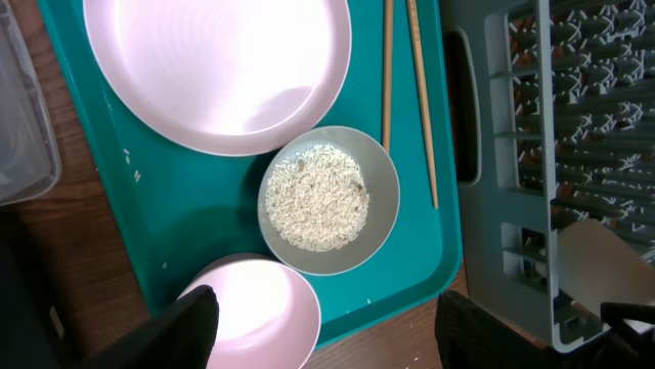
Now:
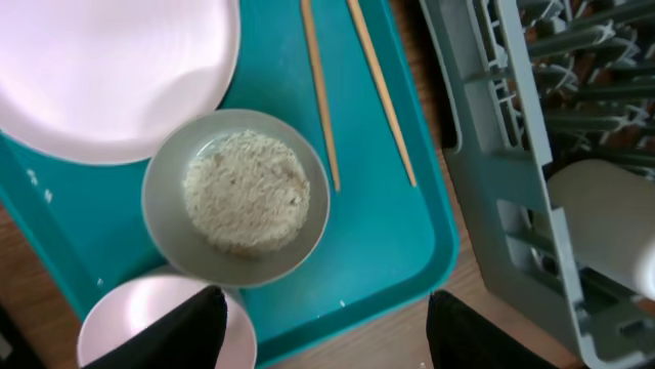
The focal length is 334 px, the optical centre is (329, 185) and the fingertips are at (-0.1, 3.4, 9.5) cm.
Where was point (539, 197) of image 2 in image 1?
[544, 221]
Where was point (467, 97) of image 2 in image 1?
[494, 147]
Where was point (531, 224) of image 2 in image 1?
[524, 244]
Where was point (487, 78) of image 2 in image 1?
[513, 136]
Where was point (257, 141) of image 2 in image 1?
[334, 155]
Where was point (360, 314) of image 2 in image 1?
[383, 311]
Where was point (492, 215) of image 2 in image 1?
[495, 234]
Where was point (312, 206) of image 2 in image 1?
[369, 214]
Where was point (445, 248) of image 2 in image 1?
[450, 259]
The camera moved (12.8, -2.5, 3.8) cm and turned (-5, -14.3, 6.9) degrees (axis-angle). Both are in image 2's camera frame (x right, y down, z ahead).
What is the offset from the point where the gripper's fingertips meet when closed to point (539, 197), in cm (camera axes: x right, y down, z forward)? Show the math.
In image 1: (544, 221)
Lens distortion: small
Corrected for the turn = (544, 221) rotated by (5, 14.3, -6.9) degrees = (689, 159)
Shift in x = 689 - 539 = 150 px
Pixels from centre = 689 - 329 = 360 px
Depth = (focal length × move right - pixels from centre × move ahead) / shift = (334 × 12.8 - 360 × 3.8) / 150 = (4275.2 - 1368) / 150 = 2907.2 / 150 = 19.4 cm
Right of the camera ≈ 12.4 cm
Down from the camera ≈ 0.7 cm
From the fingertips = (right, down, depth) - fingertips = (12.4, 0.7, 19.4) - (-0.1, 3.4, 9.5) = (12.5, -2.7, 9.9) cm
If I closed now, would that point be between the fingertips? no
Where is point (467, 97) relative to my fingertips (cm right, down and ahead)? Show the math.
In image 1: (494, 147)
Lens distortion: small
Corrected for the turn = (494, 147) rotated by (5, 14.3, -6.9) degrees = (610, 78)
Shift in x = 610 - 467 = 143 px
Pixels from centre = 610 - 329 = 281 px
Depth = (focal length × move right - pixels from centre × move ahead) / shift = (334 × 12.8 - 281 × 3.8) / 143 = (4275.2 - 1067.8) / 143 = 3207.4 / 143 = 22.4 cm
Right of the camera = (x - centre x) × depth / focal length = (467 - 329) × 22.4 / 334 = 9.3 cm
Down from the camera = (y - centre y) × depth / focal length = (97 - 185) × 22.4 / 334 = -5.9 cm
From the fingertips = (right, down, depth) - fingertips = (9.3, -5.9, 22.4) - (-0.1, 3.4, 9.5) = (9.4, -9.3, 12.9) cm
If I closed now, would that point be between the fingertips? no
